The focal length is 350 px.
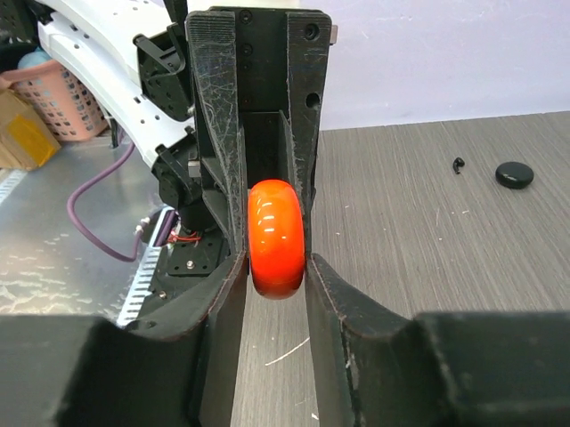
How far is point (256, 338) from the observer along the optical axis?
1.305ft

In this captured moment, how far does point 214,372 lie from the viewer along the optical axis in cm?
7.2

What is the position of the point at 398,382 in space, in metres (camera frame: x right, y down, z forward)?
(0.013, 0.019, 0.039)

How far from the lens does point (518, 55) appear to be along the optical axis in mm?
621

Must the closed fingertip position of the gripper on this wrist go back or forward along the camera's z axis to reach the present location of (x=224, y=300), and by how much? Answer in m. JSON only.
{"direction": "back", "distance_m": 0.057}

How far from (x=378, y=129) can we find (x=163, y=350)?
0.67 meters

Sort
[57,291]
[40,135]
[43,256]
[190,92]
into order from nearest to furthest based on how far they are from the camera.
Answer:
[190,92], [57,291], [43,256], [40,135]

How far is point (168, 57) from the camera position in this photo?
29.4cm

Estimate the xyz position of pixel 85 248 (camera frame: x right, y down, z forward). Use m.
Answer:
(-0.301, 0.048, 0.538)

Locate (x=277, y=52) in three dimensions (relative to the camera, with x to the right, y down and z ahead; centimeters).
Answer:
(-0.1, -8.5, 17.8)

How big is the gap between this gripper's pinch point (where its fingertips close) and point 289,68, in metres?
0.09

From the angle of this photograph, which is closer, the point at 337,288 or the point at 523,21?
the point at 337,288

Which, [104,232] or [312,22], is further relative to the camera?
[104,232]

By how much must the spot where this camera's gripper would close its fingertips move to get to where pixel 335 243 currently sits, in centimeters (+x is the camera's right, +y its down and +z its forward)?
(7.8, 1.7, 33.1)

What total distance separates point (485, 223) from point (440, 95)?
32.8 centimetres

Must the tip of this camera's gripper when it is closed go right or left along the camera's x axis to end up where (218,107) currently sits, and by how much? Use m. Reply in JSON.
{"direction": "left", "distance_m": 0.027}

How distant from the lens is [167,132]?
1.370 ft

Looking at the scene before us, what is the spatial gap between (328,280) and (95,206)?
1.993 ft

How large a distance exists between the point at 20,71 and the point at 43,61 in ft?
0.14

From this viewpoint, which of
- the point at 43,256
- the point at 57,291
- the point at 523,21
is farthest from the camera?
the point at 523,21

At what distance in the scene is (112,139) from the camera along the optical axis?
74.8 cm

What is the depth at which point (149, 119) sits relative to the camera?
41.1 centimetres

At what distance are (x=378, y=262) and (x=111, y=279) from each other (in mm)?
365

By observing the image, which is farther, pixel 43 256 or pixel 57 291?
pixel 43 256

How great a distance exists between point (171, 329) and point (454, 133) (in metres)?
0.67

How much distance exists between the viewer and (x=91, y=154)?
73.9cm

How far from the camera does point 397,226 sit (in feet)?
1.60
